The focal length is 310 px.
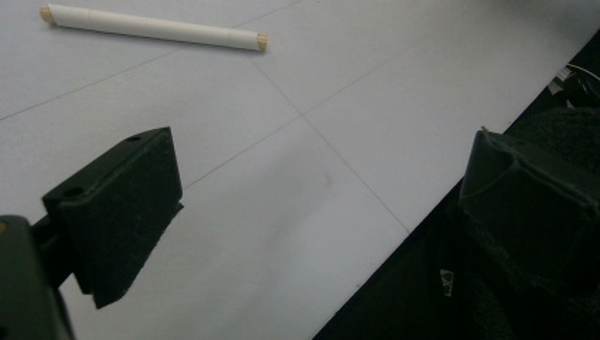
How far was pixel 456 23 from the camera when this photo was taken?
1.008ft

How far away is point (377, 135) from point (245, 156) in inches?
3.84

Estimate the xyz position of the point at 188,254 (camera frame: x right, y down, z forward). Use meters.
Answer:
(-0.059, 0.045, 0.163)

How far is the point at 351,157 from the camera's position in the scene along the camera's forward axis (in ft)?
0.696

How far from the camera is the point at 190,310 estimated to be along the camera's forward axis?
15.2 centimetres

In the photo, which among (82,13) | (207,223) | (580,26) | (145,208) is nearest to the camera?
(145,208)

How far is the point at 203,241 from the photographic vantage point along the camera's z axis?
0.550 ft

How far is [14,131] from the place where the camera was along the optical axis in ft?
0.559

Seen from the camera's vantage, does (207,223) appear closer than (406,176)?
Yes

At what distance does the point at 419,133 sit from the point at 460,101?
2.39 inches

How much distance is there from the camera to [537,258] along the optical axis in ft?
0.222

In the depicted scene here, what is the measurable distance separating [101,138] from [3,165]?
0.047 meters

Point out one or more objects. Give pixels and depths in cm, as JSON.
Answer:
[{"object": "white stick", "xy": [152, 26], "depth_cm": 21.2}]

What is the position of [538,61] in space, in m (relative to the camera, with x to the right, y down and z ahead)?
(0.244, -0.111, 0.312)

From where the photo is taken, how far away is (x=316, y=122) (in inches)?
8.59

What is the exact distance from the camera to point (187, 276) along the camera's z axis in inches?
6.23

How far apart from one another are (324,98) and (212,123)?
0.084m

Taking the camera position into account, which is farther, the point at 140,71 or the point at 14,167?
the point at 140,71
